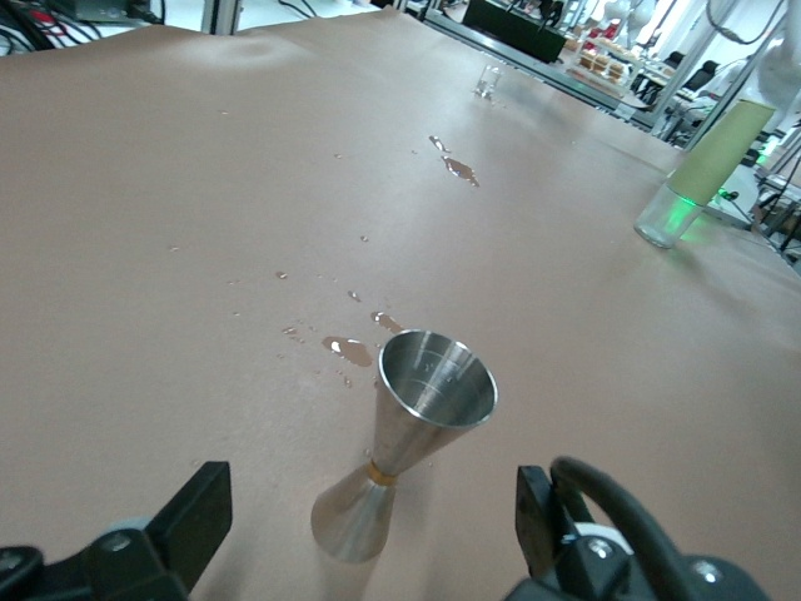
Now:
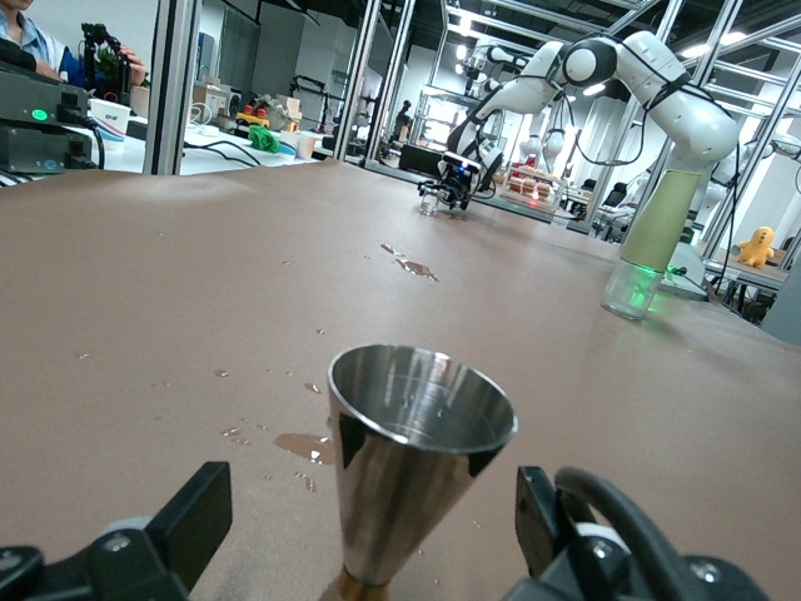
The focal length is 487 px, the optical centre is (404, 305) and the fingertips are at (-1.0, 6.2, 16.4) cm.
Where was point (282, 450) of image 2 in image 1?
[328, 350]
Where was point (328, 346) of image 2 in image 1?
[370, 254]
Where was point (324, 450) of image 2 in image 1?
[361, 353]
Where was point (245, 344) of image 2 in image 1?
[301, 247]
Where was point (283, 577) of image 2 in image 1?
[325, 448]
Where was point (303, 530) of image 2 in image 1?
[340, 416]
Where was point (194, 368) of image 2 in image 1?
[259, 269]
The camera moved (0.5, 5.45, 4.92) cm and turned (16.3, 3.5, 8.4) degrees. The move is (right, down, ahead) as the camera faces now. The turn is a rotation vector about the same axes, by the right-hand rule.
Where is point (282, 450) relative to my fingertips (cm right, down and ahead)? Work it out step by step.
In image 1: (328, 350)
Lens distortion: small
Without the rotation = (328, 350) rotated by (-16.3, -3.5, -8.4) degrees = (309, 513)
Shift in y = 513 - 450 = 63 px
Pixels from centre = 513 - 305 = 208 px
Depth = (focal length * move down - pixels from centre * move ahead) / shift = (487 * 5.45 - 208 * 4.92) / 63 = (2654.15 - 1023.36) / 63 = 1630.79 / 63 = 25.9 cm
Right of the camera = (x - centre x) * depth / focal length = (282 - 404) * 25.9 / 487 = -6.5 cm
Down from the camera = (y - centre y) * depth / focal length = (450 - 305) * 25.9 / 487 = 7.7 cm
From the fingertips = (right, down, depth) - fingertips = (-6.5, 7.7, 25.9) - (-1.0, 6.2, 16.4) = (-5.5, 1.5, 9.5) cm
Is that point where the fingertips would close? no
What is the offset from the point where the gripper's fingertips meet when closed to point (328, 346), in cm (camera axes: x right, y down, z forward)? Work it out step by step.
In image 1: (370, 254)
Lens distortion: small
Without the rotation = (370, 254) rotated by (-16.3, -3.5, -8.4) degrees = (342, 401)
Shift in y = 401 - 346 = 55 px
Pixels from centre = 401 - 305 = 96 px
Depth = (focal length * move down - pixels from centre * move ahead) / shift = (487 * 5.45 - 96 * 4.92) / 55 = (2654.15 - 472.32) / 55 = 2181.83 / 55 = 39.7 cm
Right of the camera = (x - centre x) * depth / focal length = (328 - 404) * 39.7 / 487 = -6.2 cm
Down from the camera = (y - centre y) * depth / focal length = (346 - 305) * 39.7 / 487 = 3.3 cm
From the fingertips = (right, down, depth) - fingertips = (-6.2, 3.3, 39.7) - (-1.0, 6.2, 16.4) = (-5.2, -2.9, 23.3) cm
Is that point where the fingertips would close? no
